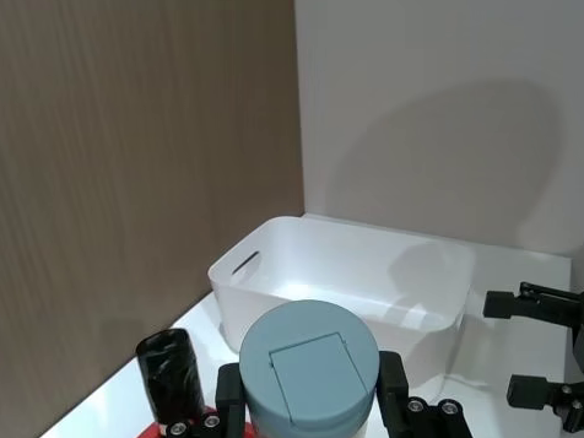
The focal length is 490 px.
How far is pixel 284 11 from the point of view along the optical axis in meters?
0.805

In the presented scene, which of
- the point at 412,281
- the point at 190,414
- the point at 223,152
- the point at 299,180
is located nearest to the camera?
the point at 190,414

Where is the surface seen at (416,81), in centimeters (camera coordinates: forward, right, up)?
(78.9, 20.4, 22.5)

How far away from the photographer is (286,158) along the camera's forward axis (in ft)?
2.943

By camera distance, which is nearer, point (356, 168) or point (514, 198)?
point (514, 198)

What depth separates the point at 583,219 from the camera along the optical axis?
75.2cm

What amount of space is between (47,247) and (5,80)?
167mm

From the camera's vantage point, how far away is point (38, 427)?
0.525 m

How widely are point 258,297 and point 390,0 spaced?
517 millimetres

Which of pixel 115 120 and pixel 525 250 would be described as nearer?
pixel 115 120

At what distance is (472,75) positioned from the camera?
74.4 centimetres

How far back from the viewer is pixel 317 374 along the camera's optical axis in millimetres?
175

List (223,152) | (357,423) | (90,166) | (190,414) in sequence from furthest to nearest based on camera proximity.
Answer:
1. (223,152)
2. (90,166)
3. (190,414)
4. (357,423)

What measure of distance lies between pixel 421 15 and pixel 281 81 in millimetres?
249

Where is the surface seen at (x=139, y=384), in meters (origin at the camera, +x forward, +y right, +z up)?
(0.596, -0.189, -0.205)

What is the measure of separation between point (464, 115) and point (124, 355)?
61.9 centimetres

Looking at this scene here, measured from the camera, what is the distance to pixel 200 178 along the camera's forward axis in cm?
69.0

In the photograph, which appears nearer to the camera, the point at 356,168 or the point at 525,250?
the point at 525,250

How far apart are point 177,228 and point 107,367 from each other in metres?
0.198

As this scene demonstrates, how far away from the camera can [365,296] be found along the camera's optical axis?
71.5 cm

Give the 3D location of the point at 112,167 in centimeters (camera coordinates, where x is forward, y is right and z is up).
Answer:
(55.2, -20.6, 5.9)

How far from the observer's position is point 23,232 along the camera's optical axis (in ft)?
1.549

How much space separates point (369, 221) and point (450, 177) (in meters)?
0.181
